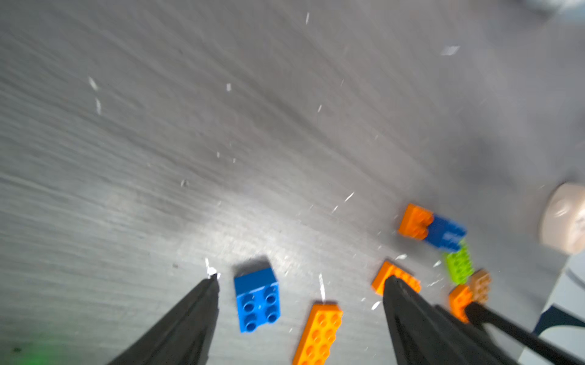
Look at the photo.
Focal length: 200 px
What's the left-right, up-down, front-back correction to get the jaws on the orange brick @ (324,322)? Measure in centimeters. 2.6 cm right; 11.4 cm down; 5.1 cm forward
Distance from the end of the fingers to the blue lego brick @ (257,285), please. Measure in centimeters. 6.8 cm
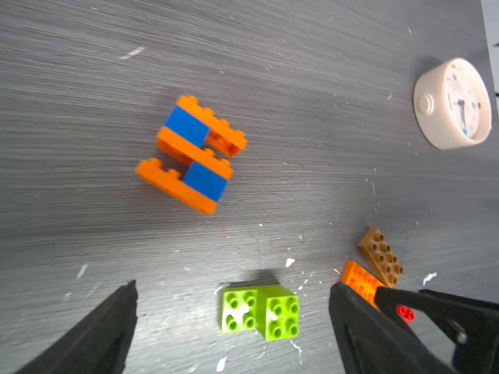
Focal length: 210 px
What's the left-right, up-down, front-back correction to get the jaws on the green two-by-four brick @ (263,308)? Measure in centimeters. 3.0 cm right; 8.4 cm down; 5.2 cm forward
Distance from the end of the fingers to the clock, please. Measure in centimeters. 42.8 cm
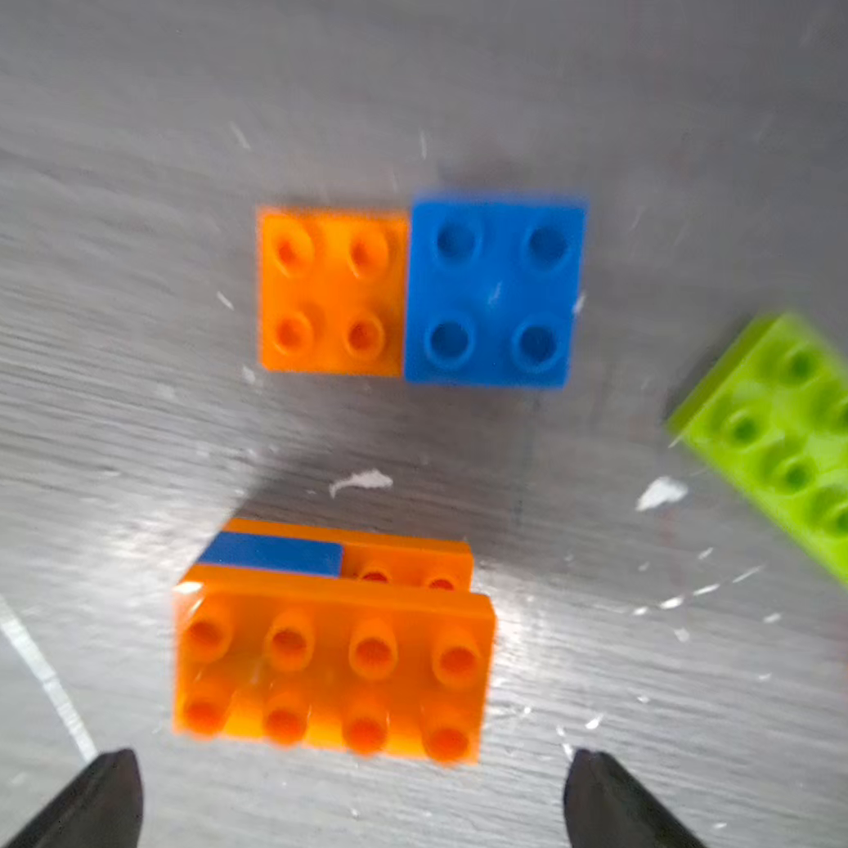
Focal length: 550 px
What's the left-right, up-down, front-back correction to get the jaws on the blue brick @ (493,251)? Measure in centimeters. 2.1 cm right; 7.6 cm up; 4.0 cm forward
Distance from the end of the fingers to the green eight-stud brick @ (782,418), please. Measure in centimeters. 11.0 cm
